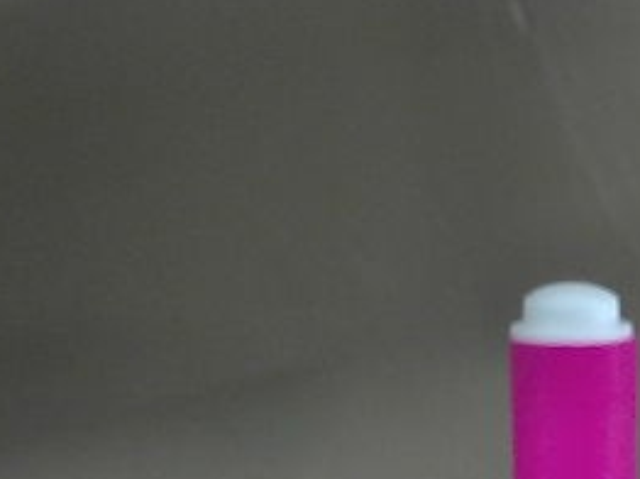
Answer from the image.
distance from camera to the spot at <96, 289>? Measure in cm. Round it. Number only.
21

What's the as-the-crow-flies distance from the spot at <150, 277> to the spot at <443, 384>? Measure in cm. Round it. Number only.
6

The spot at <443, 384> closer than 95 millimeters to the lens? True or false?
false

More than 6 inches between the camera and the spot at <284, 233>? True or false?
true

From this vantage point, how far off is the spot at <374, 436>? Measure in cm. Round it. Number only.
21

